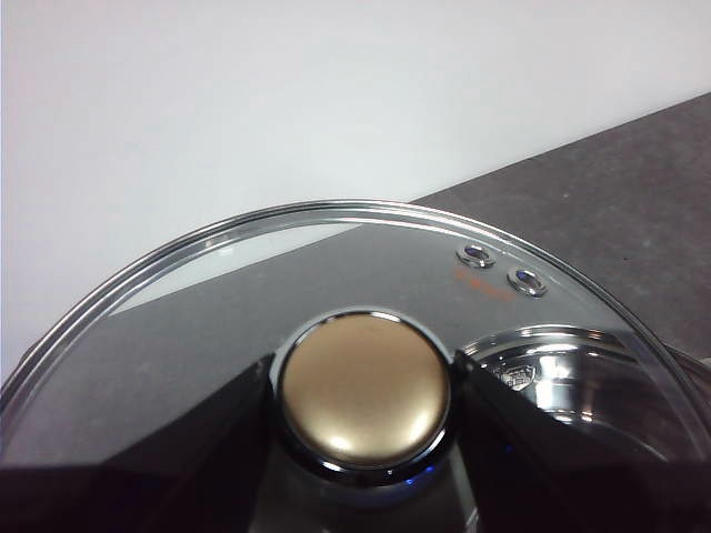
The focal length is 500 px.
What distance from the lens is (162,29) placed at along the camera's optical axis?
59.2cm

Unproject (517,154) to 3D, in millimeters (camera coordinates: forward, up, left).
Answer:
(858, 191, -260)

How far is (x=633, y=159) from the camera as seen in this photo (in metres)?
0.812

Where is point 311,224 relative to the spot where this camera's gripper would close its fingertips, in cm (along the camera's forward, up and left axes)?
(7.3, 4.4, 2.1)

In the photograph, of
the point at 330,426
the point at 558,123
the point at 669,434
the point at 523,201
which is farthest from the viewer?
the point at 558,123

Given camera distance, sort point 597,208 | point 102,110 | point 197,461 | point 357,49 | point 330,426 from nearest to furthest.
point 197,461
point 330,426
point 102,110
point 357,49
point 597,208

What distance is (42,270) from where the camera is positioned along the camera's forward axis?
0.711 m

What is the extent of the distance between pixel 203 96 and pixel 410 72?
11.28 inches

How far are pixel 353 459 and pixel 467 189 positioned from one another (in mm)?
800

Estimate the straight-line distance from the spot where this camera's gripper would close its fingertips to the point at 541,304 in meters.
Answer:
0.077

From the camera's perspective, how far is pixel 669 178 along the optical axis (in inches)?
29.51

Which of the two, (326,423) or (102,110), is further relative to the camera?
(102,110)

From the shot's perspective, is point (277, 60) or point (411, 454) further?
point (277, 60)

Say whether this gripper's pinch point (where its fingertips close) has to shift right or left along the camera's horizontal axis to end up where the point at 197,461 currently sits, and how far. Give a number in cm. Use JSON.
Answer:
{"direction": "left", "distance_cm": 2.6}

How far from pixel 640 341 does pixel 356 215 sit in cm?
11.1

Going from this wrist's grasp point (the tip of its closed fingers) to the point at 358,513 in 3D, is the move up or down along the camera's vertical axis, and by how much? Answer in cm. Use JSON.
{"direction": "down", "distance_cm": 2.6}

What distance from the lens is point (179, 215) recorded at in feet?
2.391

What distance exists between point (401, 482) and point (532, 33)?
2.587ft

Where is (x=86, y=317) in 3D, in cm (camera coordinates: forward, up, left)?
(17.4, -1.7, 9.5)

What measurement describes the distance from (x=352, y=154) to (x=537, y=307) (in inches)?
24.46

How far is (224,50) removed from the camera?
2.057 feet

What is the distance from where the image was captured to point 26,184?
63.9cm

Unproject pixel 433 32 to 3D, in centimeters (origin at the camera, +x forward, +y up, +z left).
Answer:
(70.0, 32.4, -9.7)

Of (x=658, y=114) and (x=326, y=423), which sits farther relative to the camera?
(x=658, y=114)

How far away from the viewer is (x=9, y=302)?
722 millimetres

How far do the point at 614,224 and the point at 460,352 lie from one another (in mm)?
653

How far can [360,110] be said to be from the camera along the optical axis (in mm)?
729
